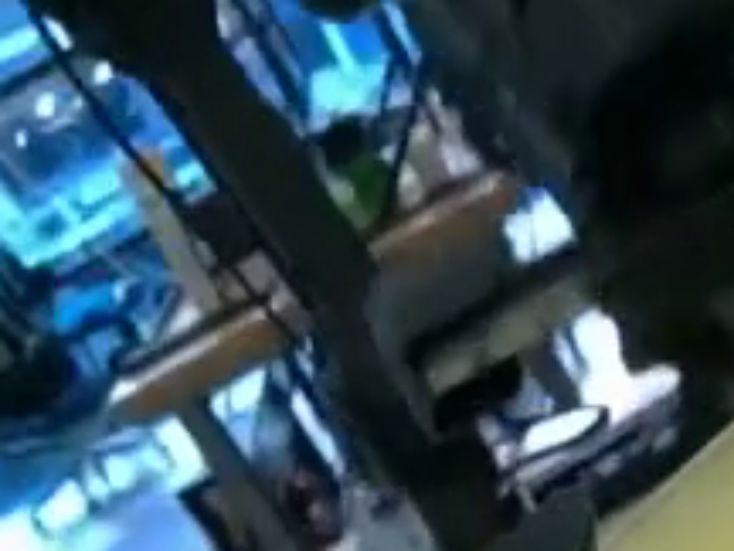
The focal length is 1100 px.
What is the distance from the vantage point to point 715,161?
0.267m

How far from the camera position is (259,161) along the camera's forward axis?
545mm

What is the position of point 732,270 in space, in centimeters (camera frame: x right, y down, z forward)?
(9.5, -0.2, 27.5)

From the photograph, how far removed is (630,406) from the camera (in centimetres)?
62.4

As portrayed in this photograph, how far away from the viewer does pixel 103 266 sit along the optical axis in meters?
3.199

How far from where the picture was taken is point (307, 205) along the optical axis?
54.9 cm

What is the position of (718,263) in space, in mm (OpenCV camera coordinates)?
(91, -3, 274)

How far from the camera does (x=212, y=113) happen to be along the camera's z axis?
0.541 meters

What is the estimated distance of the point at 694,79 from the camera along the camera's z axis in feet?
0.898

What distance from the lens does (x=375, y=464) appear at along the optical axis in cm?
58.0

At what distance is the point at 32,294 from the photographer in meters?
3.142
